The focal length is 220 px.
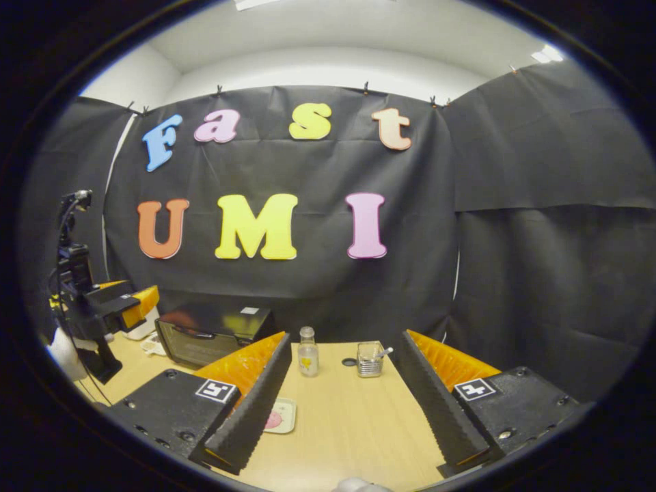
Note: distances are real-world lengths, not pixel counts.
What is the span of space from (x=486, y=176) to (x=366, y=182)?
1.718ft

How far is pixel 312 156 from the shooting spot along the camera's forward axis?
0.889 m

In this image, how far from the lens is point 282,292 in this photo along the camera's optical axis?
0.861 meters

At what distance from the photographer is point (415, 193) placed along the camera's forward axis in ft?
2.945

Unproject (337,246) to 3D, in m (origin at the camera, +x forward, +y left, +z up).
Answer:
(0.873, -0.037, -0.002)

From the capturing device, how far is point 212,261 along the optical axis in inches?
33.20

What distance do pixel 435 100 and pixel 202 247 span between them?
5.313ft

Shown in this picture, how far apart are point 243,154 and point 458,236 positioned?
1073 millimetres

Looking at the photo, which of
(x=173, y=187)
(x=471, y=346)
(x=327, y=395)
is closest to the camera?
(x=327, y=395)

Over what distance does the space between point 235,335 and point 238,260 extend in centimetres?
45.5

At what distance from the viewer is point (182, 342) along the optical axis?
0.481 metres

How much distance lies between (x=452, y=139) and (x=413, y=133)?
22.1cm

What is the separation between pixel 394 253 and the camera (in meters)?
0.886

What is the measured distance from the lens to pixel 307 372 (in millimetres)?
538

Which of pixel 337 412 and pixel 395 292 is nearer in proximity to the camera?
pixel 337 412

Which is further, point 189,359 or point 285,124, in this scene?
point 285,124

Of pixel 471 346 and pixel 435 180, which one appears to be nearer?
pixel 471 346

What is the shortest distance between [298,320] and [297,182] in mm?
654

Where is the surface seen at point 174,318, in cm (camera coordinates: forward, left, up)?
(51.0, 47.4, -24.5)

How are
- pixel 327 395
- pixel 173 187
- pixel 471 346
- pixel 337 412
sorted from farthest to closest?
pixel 173 187 → pixel 471 346 → pixel 327 395 → pixel 337 412

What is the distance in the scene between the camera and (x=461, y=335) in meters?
0.751

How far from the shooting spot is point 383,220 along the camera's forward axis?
0.879 meters

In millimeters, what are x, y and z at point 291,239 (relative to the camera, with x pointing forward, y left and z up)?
(873, 148, 30)
